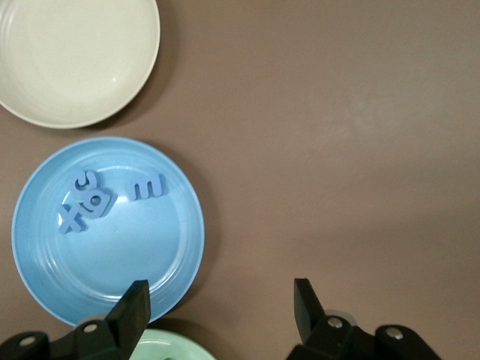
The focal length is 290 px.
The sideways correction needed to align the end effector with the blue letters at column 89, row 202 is 5.9 inches left.
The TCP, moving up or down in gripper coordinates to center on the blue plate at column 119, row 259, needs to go 1.6 inches down.
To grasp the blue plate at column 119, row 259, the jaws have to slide left.
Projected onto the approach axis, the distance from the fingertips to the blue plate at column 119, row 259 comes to 5.8 inches.
